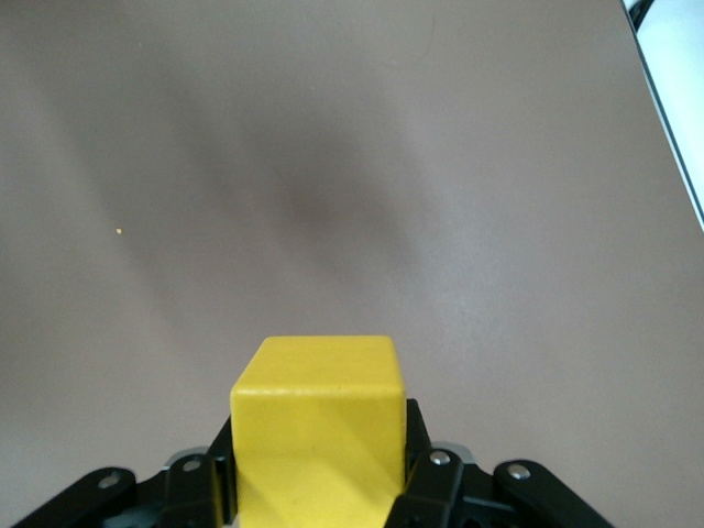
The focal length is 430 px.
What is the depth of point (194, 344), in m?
0.41
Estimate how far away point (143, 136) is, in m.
0.39
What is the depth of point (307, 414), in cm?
12.3
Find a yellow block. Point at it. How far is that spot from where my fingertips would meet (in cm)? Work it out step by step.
Where the fingertips would meet: at (326, 420), depth: about 16.4 cm
Yellow block: at (319, 402), depth: about 12.3 cm
Forward = object depth - fingertip depth = 12.3 - 16.4 = -4.1 cm
Right of the fingertips: about 0.1 cm
Down from the fingertips: about -2.0 cm
Distance = sqrt(forward^2 + right^2 + down^2) = sqrt((-4.1)^2 + 0.1^2 + (-2.0)^2) = 4.6 cm
